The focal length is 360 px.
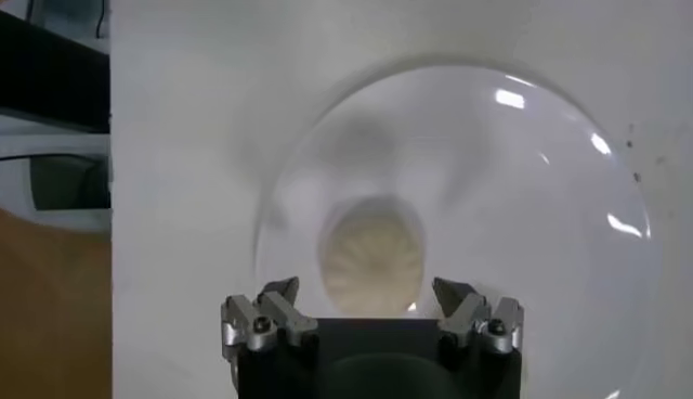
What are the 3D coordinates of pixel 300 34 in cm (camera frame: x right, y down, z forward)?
(-4.2, -14.0, 29.7)

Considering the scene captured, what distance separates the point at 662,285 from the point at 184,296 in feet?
1.32

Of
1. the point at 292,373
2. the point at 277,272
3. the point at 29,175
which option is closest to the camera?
the point at 292,373

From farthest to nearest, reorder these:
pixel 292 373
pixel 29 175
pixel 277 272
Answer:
pixel 29 175
pixel 277 272
pixel 292 373

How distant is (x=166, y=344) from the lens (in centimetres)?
28.2

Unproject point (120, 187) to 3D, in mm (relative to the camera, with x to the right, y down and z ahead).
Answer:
(-187, -11, 286)

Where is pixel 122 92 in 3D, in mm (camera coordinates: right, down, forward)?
(-188, -89, 290)

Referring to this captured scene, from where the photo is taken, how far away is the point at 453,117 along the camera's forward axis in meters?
0.29

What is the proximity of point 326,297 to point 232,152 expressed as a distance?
0.14 metres

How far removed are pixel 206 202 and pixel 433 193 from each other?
0.611 feet

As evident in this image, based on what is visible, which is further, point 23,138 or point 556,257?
point 23,138

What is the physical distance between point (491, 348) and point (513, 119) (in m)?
0.21

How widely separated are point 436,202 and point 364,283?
8.9 cm

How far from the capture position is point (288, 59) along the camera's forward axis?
29.6cm

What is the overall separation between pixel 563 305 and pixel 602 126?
0.16 meters

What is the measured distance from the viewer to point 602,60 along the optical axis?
1.007 ft

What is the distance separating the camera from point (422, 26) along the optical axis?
0.30 m

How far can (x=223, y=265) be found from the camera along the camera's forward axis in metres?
0.29

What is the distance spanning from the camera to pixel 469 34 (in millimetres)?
303

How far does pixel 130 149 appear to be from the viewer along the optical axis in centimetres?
28.8

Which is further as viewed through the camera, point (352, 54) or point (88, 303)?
point (88, 303)

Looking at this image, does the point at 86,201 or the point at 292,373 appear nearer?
the point at 292,373

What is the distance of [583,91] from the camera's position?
1.001 feet
